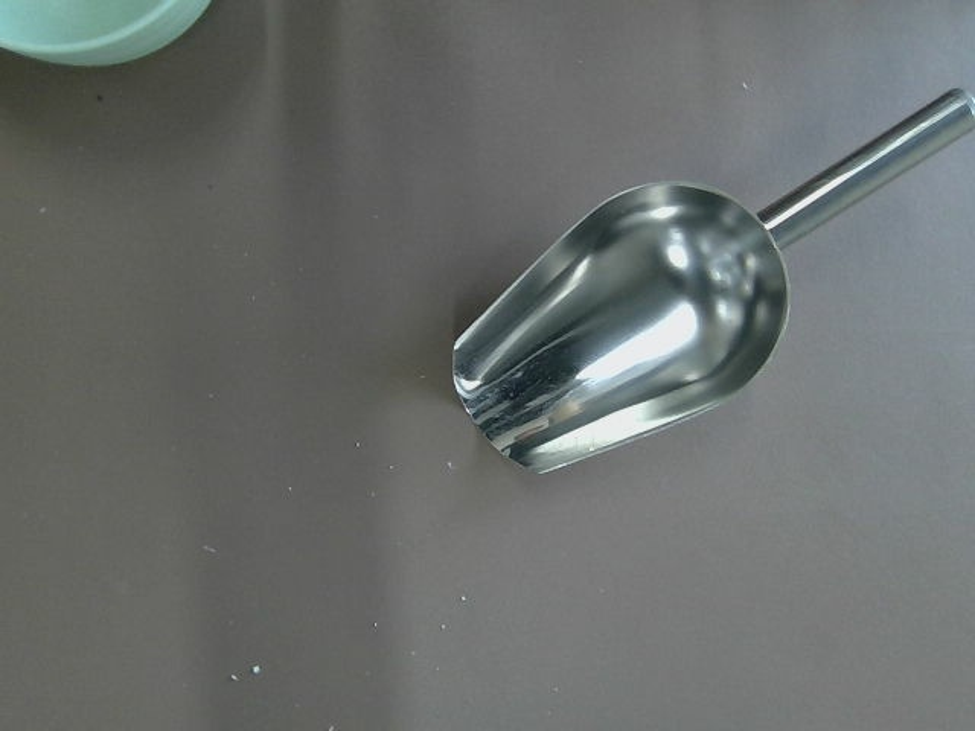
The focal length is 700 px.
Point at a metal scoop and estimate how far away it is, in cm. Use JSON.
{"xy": [651, 311], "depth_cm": 30.5}
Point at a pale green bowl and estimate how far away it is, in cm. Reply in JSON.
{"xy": [63, 31], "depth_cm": 30.6}
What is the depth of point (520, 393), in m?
0.315
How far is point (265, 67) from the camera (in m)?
0.326
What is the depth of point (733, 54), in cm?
32.9
